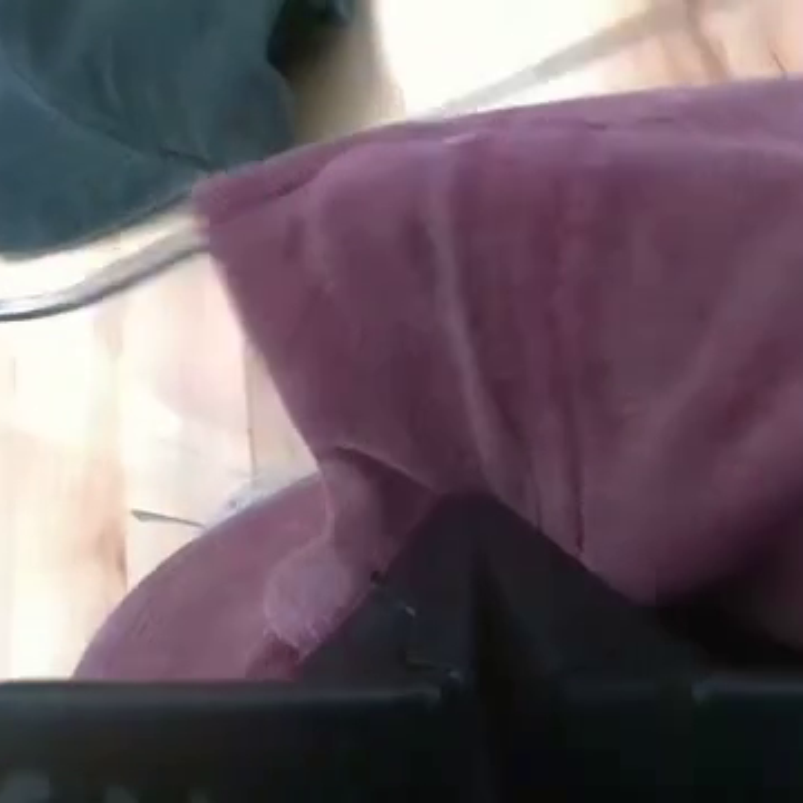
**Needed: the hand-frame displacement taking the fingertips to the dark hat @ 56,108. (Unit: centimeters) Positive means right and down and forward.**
[-11.4, -6.3, 13.6]

